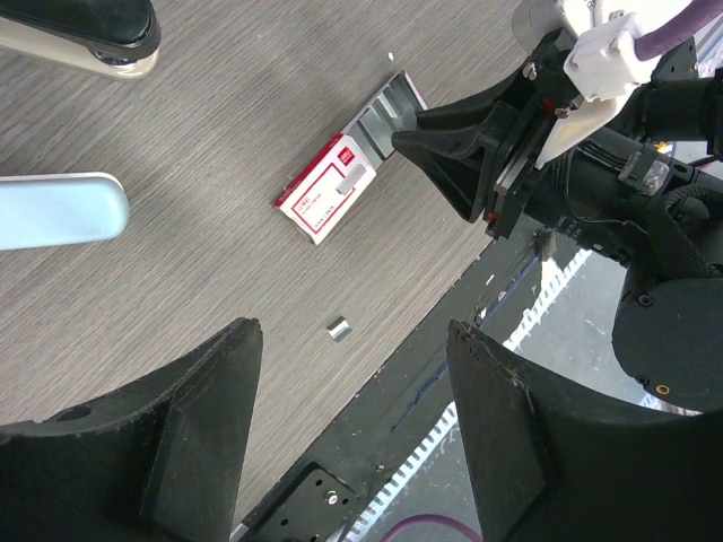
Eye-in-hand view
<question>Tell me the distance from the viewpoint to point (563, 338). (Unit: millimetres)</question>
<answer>526 millimetres</answer>
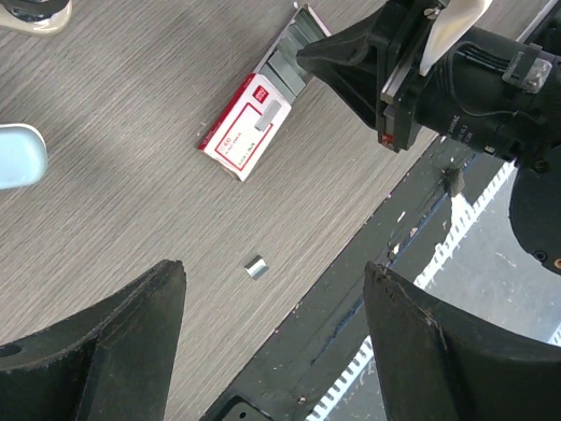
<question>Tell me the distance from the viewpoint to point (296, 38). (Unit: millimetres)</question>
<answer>318 millimetres</answer>
